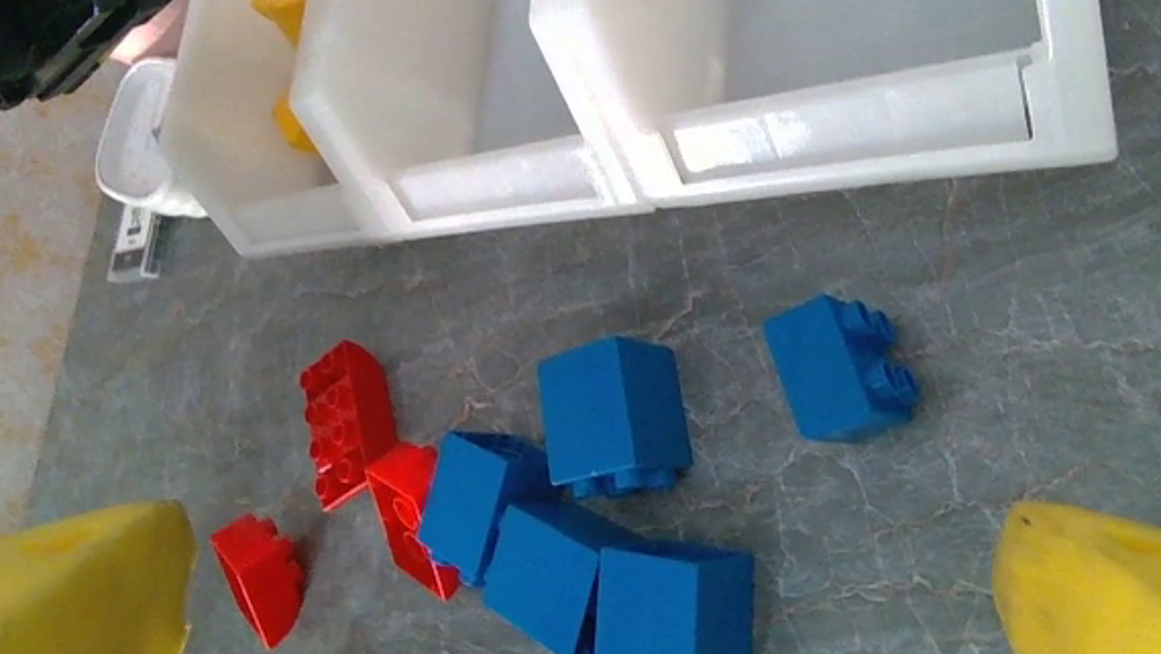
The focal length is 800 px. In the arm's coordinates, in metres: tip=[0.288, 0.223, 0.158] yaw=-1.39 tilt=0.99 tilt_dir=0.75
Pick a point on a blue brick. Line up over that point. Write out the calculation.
Blue brick: at (844, 390)
Going straight down, the gripper lands at: (956, 523)
Error right in the picture ≈ -0.013 m
Error up in the picture ≈ 0.031 m
Picture right, in the arm's axes = (cos(yaw), sin(yaw)) = (cos(-1.39), sin(-1.39)) = (0.180, -0.984)
Picture up, in the arm's axes = (-sin(yaw), cos(yaw)) = (0.984, 0.180)
Move = error right × picture right + error up × picture up = -0.013 × (0.180, -0.984) + 0.031 × (0.984, 0.180) = (0.028, 0.018) m
Goal = tip + move = (0.288, 0.223) + (0.028, 0.018) = (0.316, 0.241) m
Length of the move = √(0.028² + 0.018²) = 0.033 m
Lined up already (within 0.02 m)? 0.033 ≥ 0.02, so no
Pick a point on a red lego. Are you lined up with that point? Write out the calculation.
Red lego: at (265, 575)
Going straight down, the gripper lands at: (956, 523)
Error right in the picture ≈ -0.271 m
Error up in the picture ≈ -0.023 m
Picture right, in the arm's axes = (cos(yaw), sin(yaw)) = (cos(-1.39), sin(-1.39)) = (0.180, -0.984)
Picture up, in the arm's axes = (-sin(yaw), cos(yaw)) = (0.984, 0.180)
Move = error right × picture right + error up × picture up = -0.271 × (0.180, -0.984) + (-0.023) × (0.984, 0.180) = (-0.071, 0.263) m
Goal = tip + move = (0.288, 0.223) + (-0.071, 0.263) = (0.217, 0.486) m
Length of the move = √((-0.071)² + 0.263²) = 0.272 m
Lined up (within 0.02 m)? 0.272 ≥ 0.02, so no
